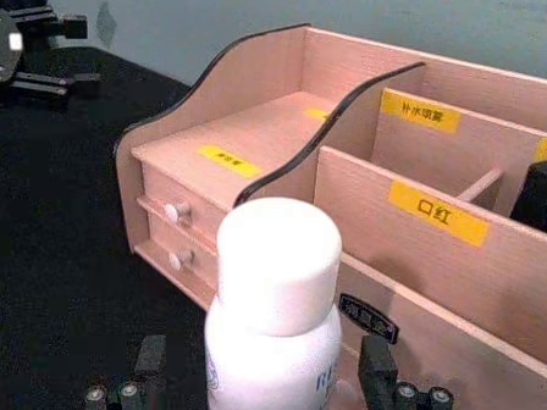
(1) What's the depth of the bottle @ <274, 309> in this frame?
Solution: 5.1 inches
(2) Checking: how far is the bottle @ <274, 309> from the spot at pixel <380, 363>?
Solution: 1.8 inches
(3) Which one is deeper in the image, the spot at pixel <164, 281> or the spot at pixel <264, 358>?
Solution: the spot at pixel <164, 281>
(4) In three-dimensional space, how far apart are the spot at pixel <47, 409> and the spot at pixel <264, 358>?
Solution: 6.6 inches
(5) Range to the spot at pixel <47, 409>?
Solution: 9.5 inches
(6) The spot at pixel <525, 386> further away than the spot at pixel <109, 144>?
Solution: no
(7) Give me the depth of the spot at pixel <247, 386>.
Solution: 5.6 inches
(8) depth of the spot at pixel <380, 363>
Solution: 6.0 inches
